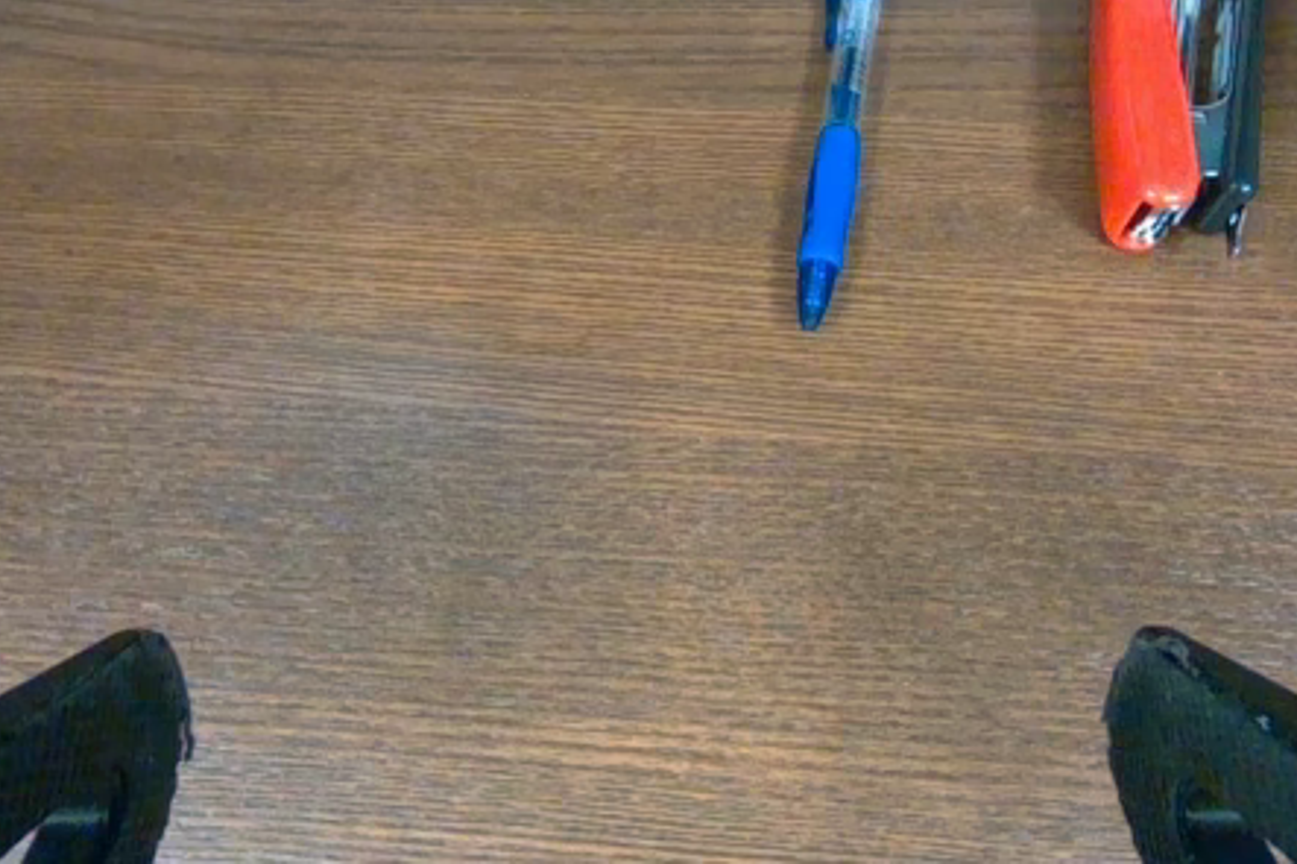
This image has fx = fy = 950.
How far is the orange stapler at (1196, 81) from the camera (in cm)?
22.8
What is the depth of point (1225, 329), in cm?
22.2
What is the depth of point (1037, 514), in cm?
20.5
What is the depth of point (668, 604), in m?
0.200
